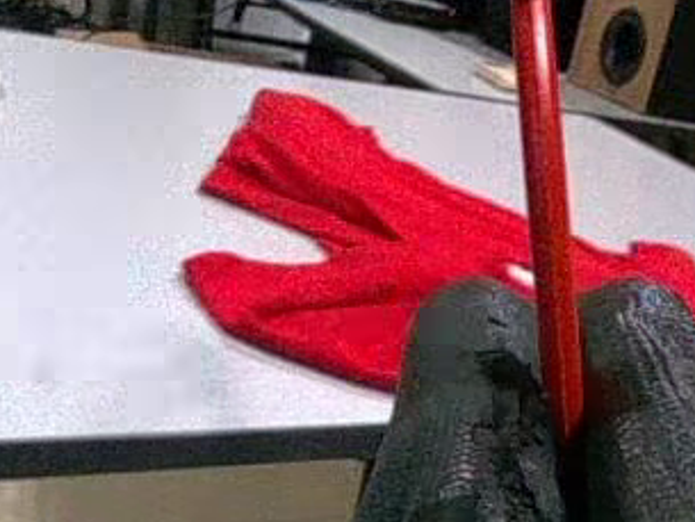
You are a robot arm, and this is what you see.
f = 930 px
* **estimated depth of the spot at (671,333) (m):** 0.077
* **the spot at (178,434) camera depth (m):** 0.338
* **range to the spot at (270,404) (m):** 0.361
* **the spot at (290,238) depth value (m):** 0.528
